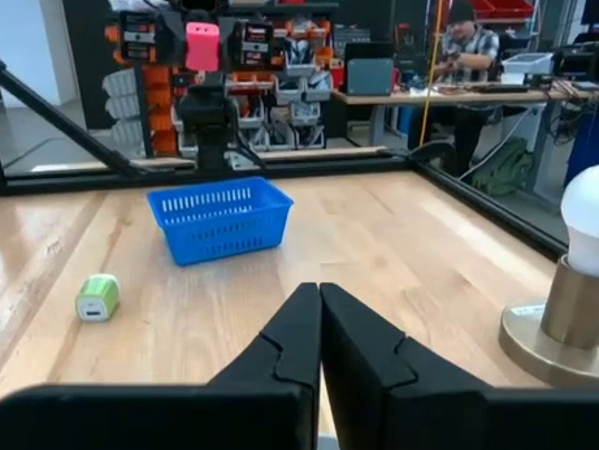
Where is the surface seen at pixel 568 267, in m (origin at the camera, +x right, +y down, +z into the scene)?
(0.192, 0.030, 0.311)

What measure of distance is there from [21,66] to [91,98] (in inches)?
59.10

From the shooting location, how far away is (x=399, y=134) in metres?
2.872

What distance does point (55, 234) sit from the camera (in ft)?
1.750

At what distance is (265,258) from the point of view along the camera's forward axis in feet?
1.569

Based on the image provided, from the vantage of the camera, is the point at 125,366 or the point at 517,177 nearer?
the point at 125,366

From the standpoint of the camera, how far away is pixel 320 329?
0.258ft

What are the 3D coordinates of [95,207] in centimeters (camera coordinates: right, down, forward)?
(-30.9, -2.7, 61.9)

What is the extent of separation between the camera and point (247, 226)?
469 mm

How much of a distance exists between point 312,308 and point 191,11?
0.514 m

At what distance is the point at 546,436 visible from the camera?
0.037 m

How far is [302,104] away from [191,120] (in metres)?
1.585

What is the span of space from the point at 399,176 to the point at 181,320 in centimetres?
50.5

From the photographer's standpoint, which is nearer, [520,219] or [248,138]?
[520,219]

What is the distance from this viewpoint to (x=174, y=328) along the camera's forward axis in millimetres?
361

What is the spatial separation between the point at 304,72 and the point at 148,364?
6.737ft

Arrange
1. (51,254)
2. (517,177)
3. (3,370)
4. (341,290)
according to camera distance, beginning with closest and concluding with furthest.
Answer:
(341,290) < (3,370) < (51,254) < (517,177)

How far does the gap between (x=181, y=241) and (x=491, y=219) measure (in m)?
0.408

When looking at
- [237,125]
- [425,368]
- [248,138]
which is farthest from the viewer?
[248,138]

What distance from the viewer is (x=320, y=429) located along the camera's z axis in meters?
0.271

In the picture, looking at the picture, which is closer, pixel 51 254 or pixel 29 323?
pixel 29 323

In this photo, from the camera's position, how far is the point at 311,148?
2241mm

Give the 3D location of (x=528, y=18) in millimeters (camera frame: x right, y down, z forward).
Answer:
(1891, -1709, 3586)
